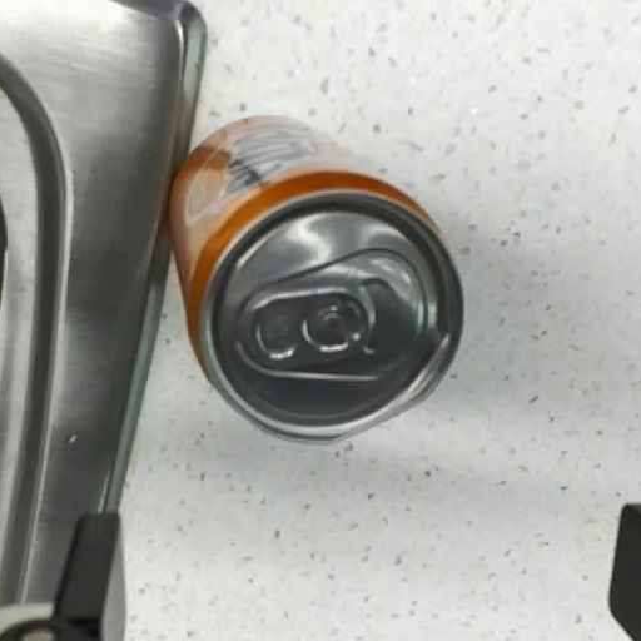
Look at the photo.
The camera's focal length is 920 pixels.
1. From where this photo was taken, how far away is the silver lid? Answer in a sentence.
It's about 186 millimeters away.
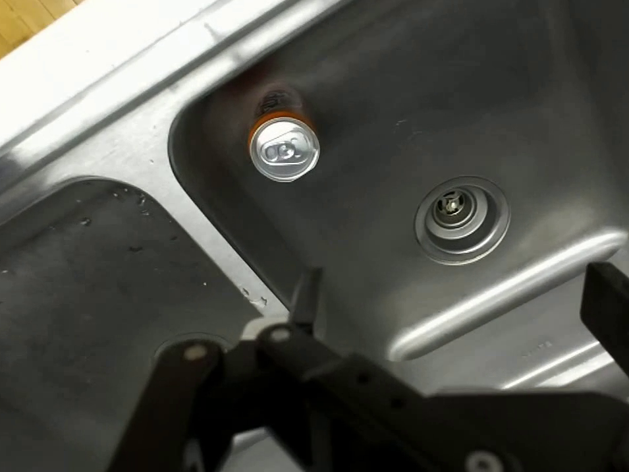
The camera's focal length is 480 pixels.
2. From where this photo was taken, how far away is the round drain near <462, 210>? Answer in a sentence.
It's about 574 millimeters away.
